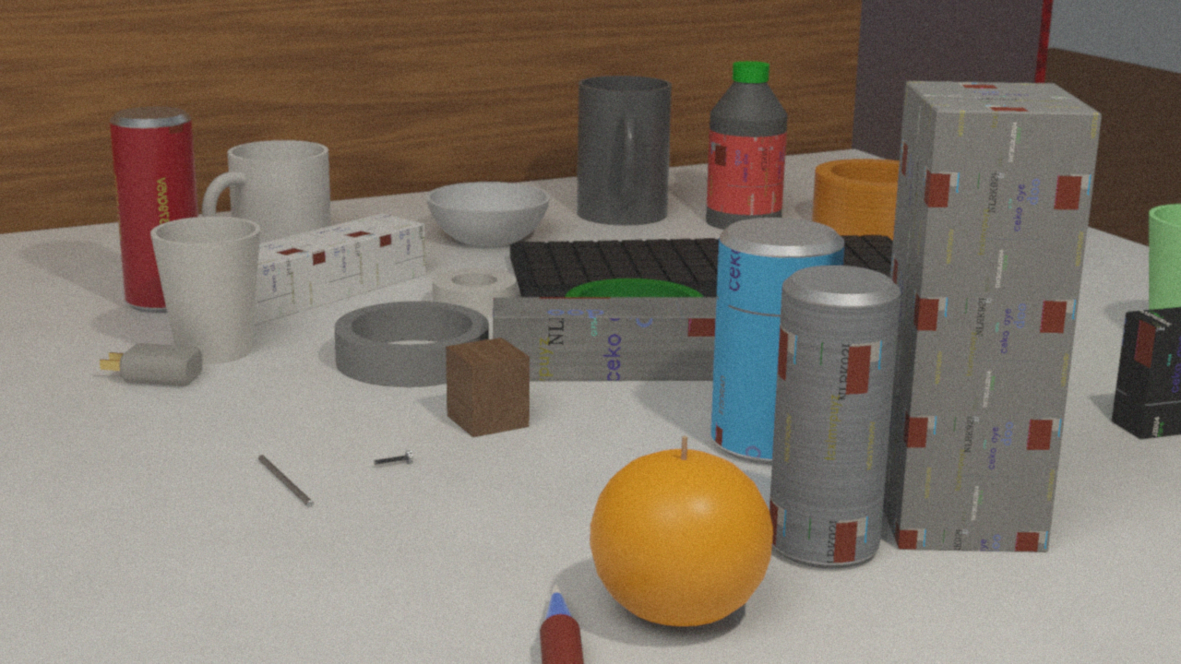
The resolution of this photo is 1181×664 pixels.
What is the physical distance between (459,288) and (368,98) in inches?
14.66

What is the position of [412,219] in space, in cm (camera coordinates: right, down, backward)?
(-15.0, -9.5, -131.8)

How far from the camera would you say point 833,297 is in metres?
0.685

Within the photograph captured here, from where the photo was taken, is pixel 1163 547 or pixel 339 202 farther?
pixel 339 202

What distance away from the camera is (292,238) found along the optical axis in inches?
43.58

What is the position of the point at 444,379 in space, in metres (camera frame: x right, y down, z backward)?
(-0.089, 0.029, -0.948)

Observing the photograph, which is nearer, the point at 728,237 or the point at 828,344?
the point at 828,344

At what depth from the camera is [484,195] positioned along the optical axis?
1292mm

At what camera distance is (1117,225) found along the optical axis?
400.8cm

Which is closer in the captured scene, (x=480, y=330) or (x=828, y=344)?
(x=828, y=344)

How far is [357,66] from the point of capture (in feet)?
4.488

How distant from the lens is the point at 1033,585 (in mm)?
716

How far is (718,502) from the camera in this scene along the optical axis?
0.645 meters

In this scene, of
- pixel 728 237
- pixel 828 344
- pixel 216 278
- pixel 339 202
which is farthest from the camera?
pixel 339 202

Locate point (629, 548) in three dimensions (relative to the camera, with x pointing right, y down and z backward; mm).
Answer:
(16, 89, -645)

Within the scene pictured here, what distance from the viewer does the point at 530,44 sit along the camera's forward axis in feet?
4.711

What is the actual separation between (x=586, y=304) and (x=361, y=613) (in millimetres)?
331

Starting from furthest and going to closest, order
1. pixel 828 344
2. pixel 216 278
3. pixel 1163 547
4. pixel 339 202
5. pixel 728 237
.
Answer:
1. pixel 339 202
2. pixel 216 278
3. pixel 728 237
4. pixel 1163 547
5. pixel 828 344

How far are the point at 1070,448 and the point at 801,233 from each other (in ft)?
0.654

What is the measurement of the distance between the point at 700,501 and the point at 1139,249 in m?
0.748

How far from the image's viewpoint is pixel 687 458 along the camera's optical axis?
2.182 ft

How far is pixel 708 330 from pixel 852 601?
0.928 ft

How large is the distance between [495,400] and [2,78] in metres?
0.603
